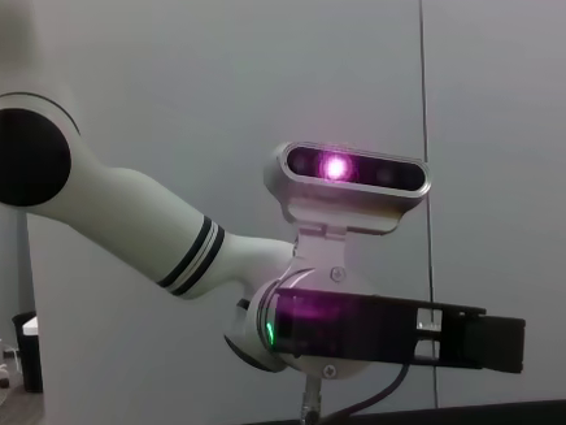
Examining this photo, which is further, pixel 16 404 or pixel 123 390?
pixel 16 404

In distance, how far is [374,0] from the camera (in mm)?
779

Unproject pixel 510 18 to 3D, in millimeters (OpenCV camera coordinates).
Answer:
(229, -195, 782)

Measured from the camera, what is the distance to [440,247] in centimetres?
79.8

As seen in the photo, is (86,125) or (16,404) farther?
(16,404)

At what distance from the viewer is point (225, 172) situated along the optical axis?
0.791m

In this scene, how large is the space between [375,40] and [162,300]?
1.108ft

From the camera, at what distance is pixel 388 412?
0.815 meters

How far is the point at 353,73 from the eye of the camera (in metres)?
0.784

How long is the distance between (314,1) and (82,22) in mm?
227

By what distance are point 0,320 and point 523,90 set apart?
9.288 ft

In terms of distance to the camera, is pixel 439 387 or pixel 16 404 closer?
pixel 439 387

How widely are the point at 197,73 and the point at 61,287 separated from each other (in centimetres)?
25.3

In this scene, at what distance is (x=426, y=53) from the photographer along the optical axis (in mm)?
784

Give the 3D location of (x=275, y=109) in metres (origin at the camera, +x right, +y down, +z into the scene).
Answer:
(-0.007, -0.103, 0.787)

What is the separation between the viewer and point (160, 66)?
0.782 metres

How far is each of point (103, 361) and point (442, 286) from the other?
1.154 feet

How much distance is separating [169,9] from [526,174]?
1.293 feet

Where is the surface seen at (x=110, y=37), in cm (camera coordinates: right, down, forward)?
(-16.7, -17.1, 77.9)

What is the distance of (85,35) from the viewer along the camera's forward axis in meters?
0.779

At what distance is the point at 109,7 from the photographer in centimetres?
77.7
